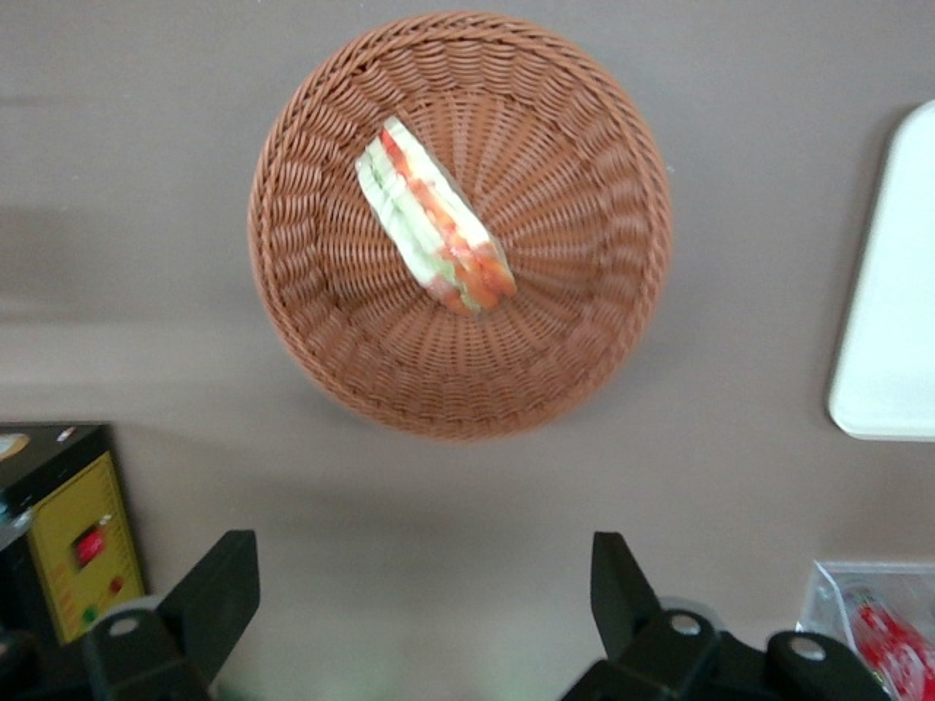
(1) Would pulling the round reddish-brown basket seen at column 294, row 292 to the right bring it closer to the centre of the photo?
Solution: yes
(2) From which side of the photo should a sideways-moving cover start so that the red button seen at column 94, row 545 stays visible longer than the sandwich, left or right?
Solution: right
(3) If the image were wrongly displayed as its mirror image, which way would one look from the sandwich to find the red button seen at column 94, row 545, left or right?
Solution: right
